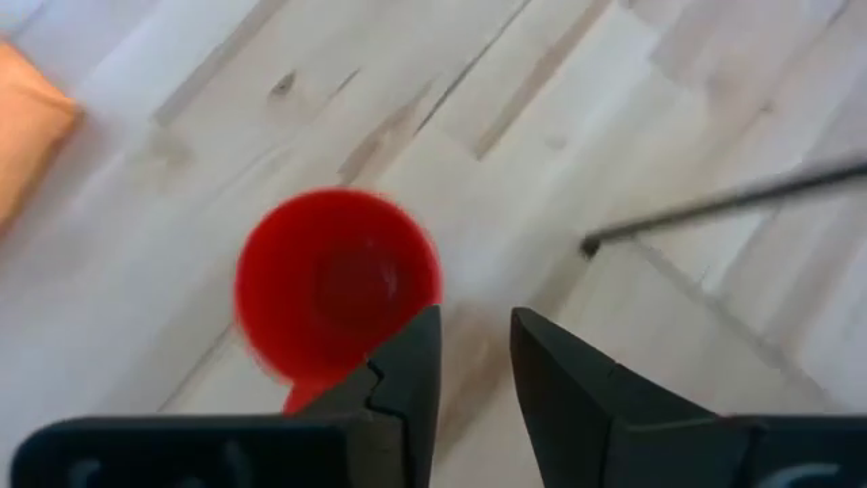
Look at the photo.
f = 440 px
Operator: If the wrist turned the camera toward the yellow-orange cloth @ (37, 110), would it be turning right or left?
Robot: Left
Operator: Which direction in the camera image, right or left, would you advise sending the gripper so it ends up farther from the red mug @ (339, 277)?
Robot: Right
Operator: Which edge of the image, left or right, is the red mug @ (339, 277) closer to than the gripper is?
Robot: Left
